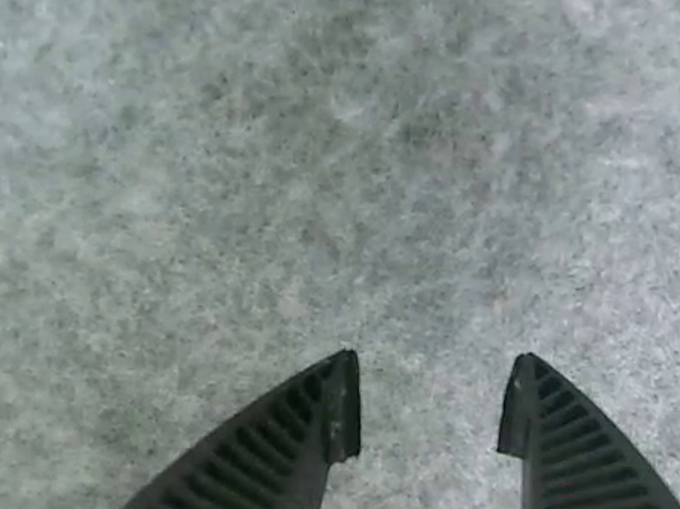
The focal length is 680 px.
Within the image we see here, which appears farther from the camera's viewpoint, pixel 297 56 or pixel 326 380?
pixel 297 56

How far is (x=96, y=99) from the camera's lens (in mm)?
146

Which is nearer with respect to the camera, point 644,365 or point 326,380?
point 326,380

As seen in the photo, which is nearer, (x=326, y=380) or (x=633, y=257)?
(x=326, y=380)

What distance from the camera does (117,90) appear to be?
0.146 meters

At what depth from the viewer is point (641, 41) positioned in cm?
14.2

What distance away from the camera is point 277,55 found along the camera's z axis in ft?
0.475

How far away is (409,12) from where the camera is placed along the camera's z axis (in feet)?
0.470

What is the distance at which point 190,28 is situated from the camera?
145mm

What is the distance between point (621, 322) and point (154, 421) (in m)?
0.105

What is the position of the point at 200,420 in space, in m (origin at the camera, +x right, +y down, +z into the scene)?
(-0.030, 0.036, 0.152)

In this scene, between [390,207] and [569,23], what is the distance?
5.4cm

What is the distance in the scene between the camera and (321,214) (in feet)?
0.484

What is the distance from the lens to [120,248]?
0.488 ft

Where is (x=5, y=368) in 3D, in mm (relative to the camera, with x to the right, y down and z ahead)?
(-70, 24, 152)

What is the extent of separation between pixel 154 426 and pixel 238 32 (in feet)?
0.279

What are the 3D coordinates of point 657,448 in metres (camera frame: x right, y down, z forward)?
(0.073, 0.045, 0.151)

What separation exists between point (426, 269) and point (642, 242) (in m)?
0.048

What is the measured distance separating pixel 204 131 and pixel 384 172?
0.125 ft

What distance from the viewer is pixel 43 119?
0.147 metres

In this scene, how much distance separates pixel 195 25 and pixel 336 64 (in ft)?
0.097
